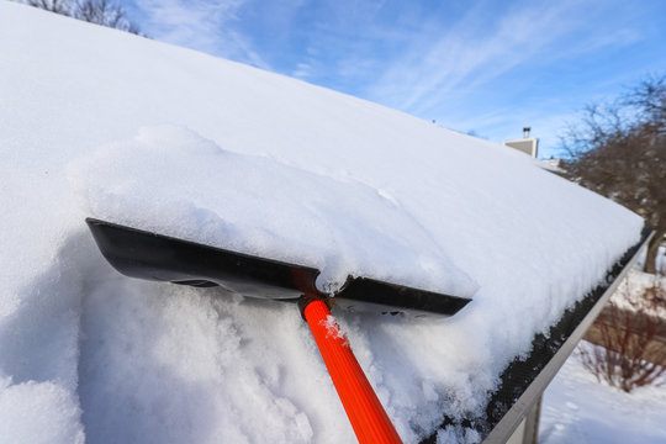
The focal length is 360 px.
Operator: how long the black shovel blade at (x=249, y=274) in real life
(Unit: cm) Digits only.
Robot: 56.0
